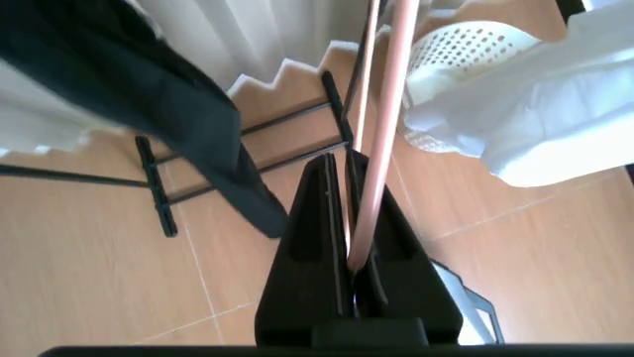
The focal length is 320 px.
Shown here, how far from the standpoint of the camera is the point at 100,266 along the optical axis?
47.00 inches

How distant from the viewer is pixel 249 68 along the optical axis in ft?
3.67

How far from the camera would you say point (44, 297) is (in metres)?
1.18

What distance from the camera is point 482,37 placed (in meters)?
0.97

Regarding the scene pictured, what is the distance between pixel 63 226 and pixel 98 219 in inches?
5.37

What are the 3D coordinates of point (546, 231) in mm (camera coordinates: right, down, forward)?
(864, 201, 1179)

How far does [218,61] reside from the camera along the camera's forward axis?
1015 mm

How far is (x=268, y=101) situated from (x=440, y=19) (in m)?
0.76

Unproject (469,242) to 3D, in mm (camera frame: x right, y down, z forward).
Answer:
(574, 240, 1179)

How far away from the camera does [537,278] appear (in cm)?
116.1

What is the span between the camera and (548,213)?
1.19 m

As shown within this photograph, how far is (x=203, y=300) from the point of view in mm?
1174

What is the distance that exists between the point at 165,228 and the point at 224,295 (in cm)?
32.5

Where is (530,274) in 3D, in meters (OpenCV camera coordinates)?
(0.794, 0.354, 1.163)

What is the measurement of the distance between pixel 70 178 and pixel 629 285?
1.82 m

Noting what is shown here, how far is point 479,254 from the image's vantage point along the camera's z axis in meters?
1.18

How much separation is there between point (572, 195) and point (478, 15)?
0.79m

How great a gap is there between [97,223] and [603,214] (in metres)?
1.89
